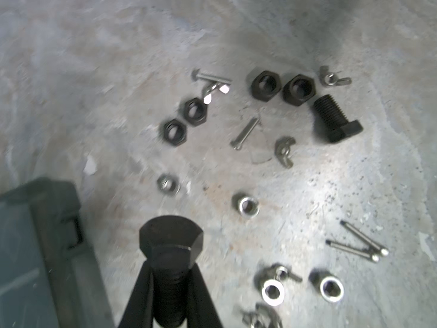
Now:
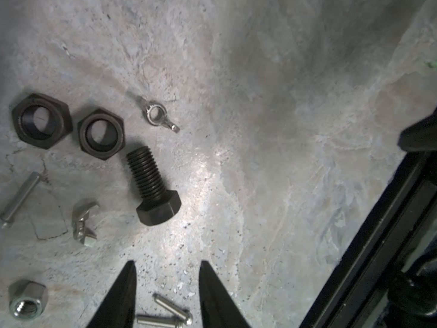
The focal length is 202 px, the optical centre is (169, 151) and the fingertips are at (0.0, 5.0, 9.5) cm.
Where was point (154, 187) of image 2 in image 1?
[338, 116]
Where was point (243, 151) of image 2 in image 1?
[404, 100]
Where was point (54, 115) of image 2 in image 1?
[274, 80]
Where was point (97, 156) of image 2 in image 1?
[295, 103]
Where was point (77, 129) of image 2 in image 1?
[286, 87]
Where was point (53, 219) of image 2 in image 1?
[262, 149]
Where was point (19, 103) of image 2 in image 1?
[258, 75]
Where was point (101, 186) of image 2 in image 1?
[294, 127]
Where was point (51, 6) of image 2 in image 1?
[266, 37]
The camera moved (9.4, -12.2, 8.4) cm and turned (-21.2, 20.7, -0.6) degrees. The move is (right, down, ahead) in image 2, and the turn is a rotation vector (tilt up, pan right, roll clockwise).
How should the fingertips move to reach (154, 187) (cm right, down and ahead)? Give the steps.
Same point in image 1: (338, 116)
Lens distortion: small
Corrected for the turn = (338, 116) rotated by (21.2, -20.7, 0.6) degrees = (252, 47)
Shift in y = 47 - 187 = -140 px
Pixels from centre = 47 - 151 = -104 px
Depth = (focal length · move down - pixels from centre · move ahead) / shift = (202 · (-12.2) - (-104) · 8.4) / (-140) = (-2464.4 - (-873.6)) / (-140) = -1590.8 / (-140) = 11.4 cm
Right of the camera = (x - centre x) · depth / focal length = (154 - 169) · 11.4 / 202 = -0.8 cm
Down from the camera = (y - centre y) · depth / focal length = (187 - 151) · 11.4 / 202 = 2.0 cm
Offset = (right, down, depth) - fingertips = (-0.8, 2.0, 11.4) - (0.0, 5.0, 9.5) = (-0.8, -3.0, 1.9) cm
Would the fingertips close on that exact spot? no
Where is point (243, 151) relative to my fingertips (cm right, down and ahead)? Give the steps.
Same point in image 1: (404, 100)
Lens distortion: small
Corrected for the turn = (404, 100) rotated by (21.2, -20.7, 0.6) degrees = (299, 39)
Shift in y = 39 - 151 = -112 px
Pixels from centre = 39 - 151 = -112 px
Depth = (focal length · move down - pixels from centre · move ahead) / shift = (202 · (-12.2) - (-112) · 8.4) / (-112) = (-2464.4 - (-940.8)) / (-112) = -1523.6 / (-112) = 13.6 cm
Right of the camera = (x - centre x) · depth / focal length = (243 - 169) · 13.6 / 202 = 5.0 cm
Down from the camera = (y - centre y) · depth / focal length = (151 - 151) · 13.6 / 202 = 0.0 cm
Offset = (right, down, depth) - fingertips = (5.0, 0.0, 13.6) - (0.0, 5.0, 9.5) = (5.0, -5.0, 4.1) cm
Would the fingertips close on that exact spot? no
